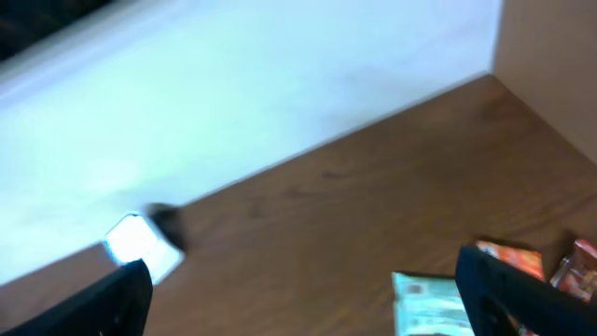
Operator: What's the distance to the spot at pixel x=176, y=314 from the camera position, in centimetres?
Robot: 54.8
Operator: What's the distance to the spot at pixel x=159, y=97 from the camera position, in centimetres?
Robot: 47.2
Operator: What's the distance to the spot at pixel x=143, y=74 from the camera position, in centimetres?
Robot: 43.8
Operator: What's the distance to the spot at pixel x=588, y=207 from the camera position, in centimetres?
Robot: 43.2
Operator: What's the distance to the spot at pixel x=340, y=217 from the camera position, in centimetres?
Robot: 55.0
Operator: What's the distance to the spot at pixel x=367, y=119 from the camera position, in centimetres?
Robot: 62.9
